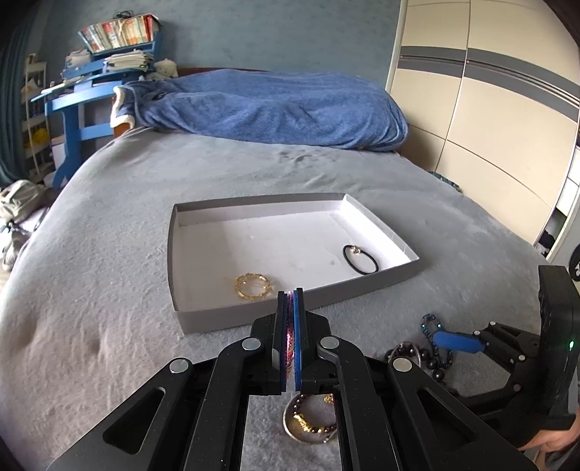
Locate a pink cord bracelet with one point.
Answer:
[289, 331]

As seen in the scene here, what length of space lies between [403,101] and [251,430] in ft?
7.10

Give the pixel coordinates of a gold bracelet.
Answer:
[253,286]

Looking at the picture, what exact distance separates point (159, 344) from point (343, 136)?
3.288 ft

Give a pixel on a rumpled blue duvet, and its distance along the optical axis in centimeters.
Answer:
(272, 104), 88.8 centimeters

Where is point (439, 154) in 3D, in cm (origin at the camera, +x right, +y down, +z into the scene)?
(104.7, -57.8, 132.3)

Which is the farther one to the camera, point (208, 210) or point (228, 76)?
point (228, 76)

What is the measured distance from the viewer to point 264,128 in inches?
34.94

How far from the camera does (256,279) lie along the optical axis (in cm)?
25.1

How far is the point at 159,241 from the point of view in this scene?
0.28 metres

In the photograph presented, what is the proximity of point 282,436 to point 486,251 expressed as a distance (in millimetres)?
549

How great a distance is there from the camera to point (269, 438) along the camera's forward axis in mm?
120

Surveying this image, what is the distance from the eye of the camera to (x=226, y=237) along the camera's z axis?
0.31m

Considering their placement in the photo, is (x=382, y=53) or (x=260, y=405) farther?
(x=382, y=53)

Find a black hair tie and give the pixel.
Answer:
(360, 259)

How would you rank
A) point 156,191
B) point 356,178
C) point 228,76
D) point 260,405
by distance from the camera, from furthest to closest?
point 228,76 → point 356,178 → point 156,191 → point 260,405

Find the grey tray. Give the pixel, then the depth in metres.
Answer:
(215,318), 0.178 metres

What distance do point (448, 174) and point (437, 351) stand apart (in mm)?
1512

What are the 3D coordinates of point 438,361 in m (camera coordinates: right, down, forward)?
(0.154, 0.129, 0.179)

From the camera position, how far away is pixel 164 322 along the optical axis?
18.8cm

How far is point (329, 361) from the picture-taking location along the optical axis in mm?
73

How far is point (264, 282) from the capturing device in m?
0.25

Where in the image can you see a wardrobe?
(480, 104)
